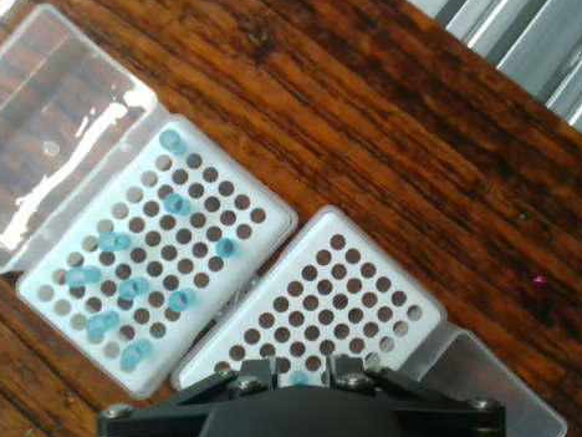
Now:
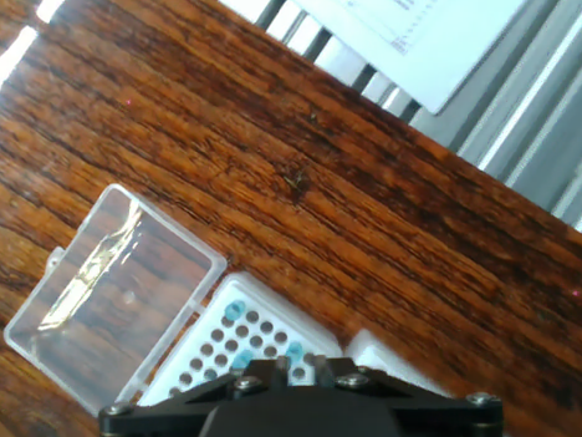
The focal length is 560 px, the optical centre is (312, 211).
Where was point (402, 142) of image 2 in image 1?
[384, 7]
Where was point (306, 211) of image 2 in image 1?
[269, 74]
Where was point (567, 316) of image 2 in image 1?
[552, 219]
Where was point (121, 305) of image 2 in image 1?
[41, 160]
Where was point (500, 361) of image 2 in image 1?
[475, 263]
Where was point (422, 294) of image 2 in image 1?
[393, 180]
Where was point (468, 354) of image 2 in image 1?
[439, 252]
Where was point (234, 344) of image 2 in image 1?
[169, 191]
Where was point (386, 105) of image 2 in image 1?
out of view
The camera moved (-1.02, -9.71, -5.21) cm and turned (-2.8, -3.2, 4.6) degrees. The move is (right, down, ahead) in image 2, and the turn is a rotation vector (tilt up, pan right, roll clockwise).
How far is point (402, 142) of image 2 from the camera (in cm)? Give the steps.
In image 1: (384, 7)
Lens distortion: small
Without the rotation = (384, 7) rotated by (2.8, 3.2, -4.6) degrees = (400, -33)
Parallax in y = -33 − 142 = -175 px
Pixels from centre = -33 − 211 = -244 px
Depth = (focal length × move down − pixels from centre × move ahead) / parallax = (560 × (-9.71) − (-244) × (-5.21)) / (-175) = (-5437.6 − 1271.24) / (-175) = -6708.84 / (-175) = 38.3 cm
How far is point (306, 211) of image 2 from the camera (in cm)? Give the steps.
In image 1: (269, 74)
Lens distortion: small
Without the rotation = (269, 74) rotated by (2.8, 3.2, -4.6) degrees = (288, 48)
Parallax in y = 48 − 211 = -163 px
Pixels from centre = 48 − 211 = -163 px
Depth = (focal length × move down − pixels from centre × move ahead) / parallax = (560 × (-9.71) − (-163) × (-5.21)) / (-163) = (-5437.6 − 849.23) / (-163) = -6286.83 / (-163) = 38.6 cm
